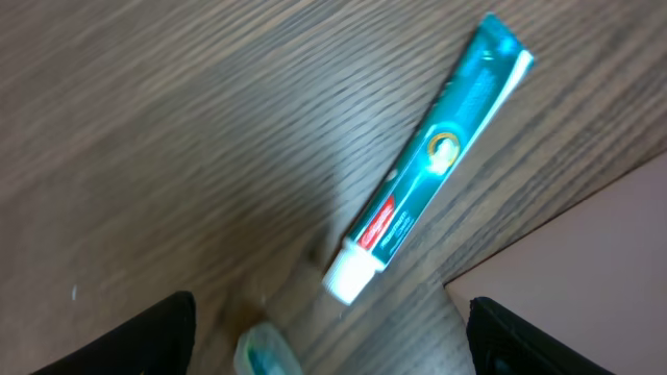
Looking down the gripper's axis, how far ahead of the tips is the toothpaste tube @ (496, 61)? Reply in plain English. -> I'd say 9.6 cm.
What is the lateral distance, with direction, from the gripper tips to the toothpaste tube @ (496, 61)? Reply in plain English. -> 7.6 cm right, more or less.
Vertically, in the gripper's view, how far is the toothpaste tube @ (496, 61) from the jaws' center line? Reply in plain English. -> Approximately 5.6 cm up.
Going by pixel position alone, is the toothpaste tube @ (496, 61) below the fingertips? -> No.
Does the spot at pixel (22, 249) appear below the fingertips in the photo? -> No.
